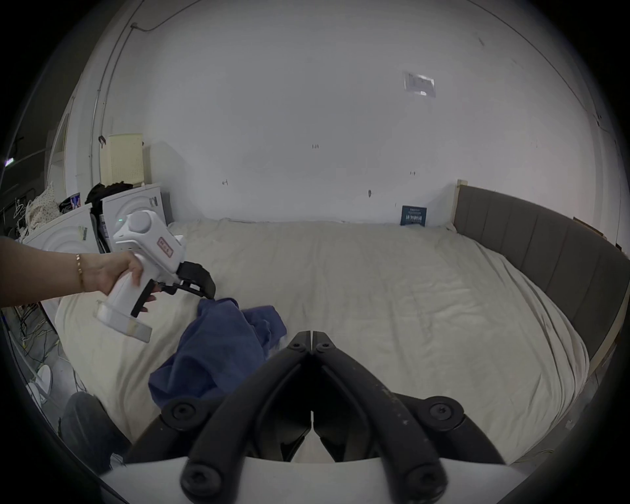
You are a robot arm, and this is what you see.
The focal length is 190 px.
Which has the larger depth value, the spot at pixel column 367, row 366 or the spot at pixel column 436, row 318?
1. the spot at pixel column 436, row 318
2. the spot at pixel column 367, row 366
1.

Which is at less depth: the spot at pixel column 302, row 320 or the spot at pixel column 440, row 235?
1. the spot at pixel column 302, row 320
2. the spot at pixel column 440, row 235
1.

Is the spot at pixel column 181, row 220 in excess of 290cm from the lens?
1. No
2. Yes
1.

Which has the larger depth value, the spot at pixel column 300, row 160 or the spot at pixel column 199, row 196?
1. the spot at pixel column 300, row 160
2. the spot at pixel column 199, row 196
2.

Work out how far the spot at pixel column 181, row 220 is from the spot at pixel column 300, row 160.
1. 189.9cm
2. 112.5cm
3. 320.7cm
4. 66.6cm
2.

